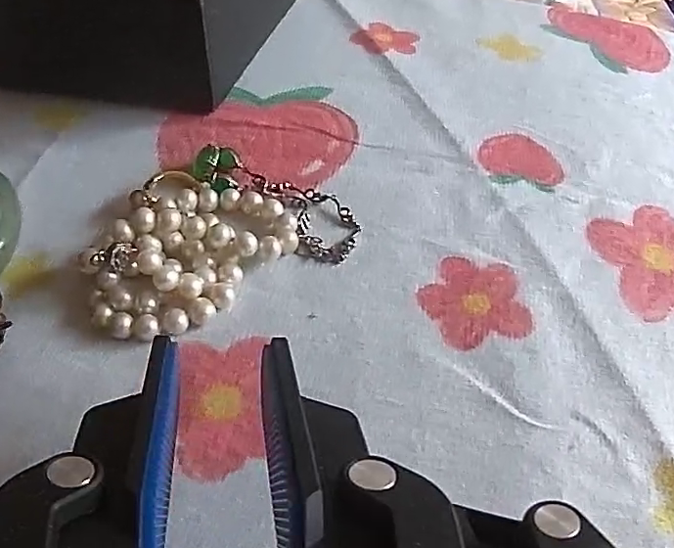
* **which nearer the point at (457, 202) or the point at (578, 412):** the point at (578, 412)
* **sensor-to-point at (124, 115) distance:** 24.0 cm
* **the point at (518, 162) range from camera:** 22.5 cm
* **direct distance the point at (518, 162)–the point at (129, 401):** 17.9 cm
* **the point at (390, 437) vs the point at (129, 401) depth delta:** 5.7 cm
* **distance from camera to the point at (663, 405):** 15.6 cm
